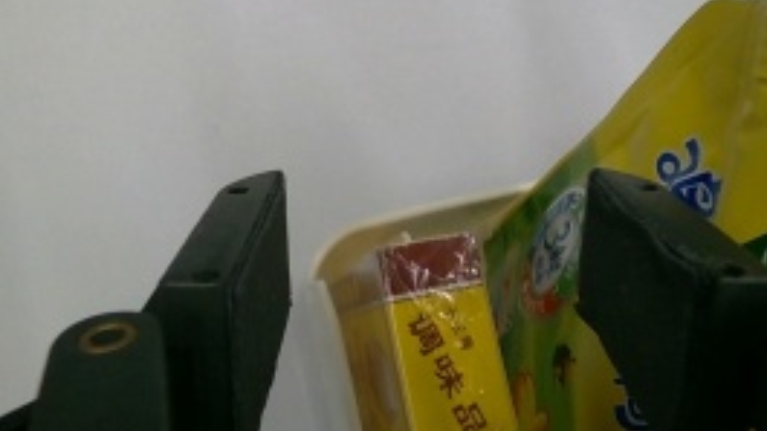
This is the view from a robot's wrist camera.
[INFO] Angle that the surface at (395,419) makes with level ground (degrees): 85
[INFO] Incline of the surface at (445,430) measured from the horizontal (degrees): 3
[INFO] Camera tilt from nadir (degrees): 18
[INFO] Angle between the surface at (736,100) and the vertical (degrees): 25
